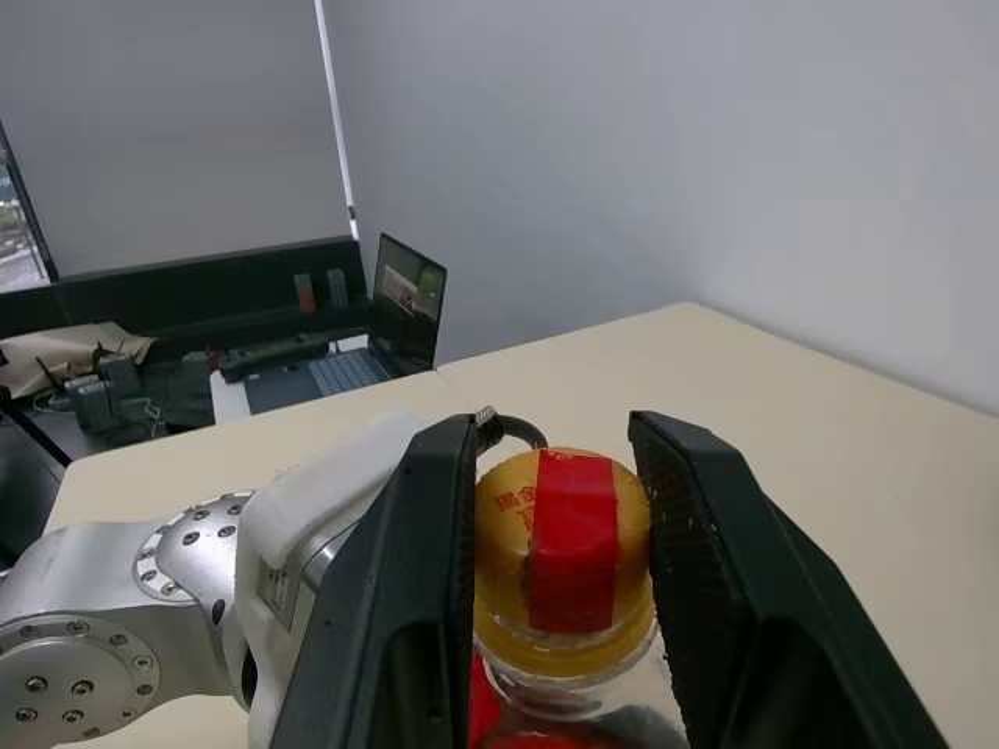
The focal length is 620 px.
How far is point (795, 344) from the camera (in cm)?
70.4
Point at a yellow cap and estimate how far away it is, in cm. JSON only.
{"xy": [561, 546], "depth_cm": 7.9}
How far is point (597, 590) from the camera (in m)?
0.08
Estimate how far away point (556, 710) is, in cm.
9.5
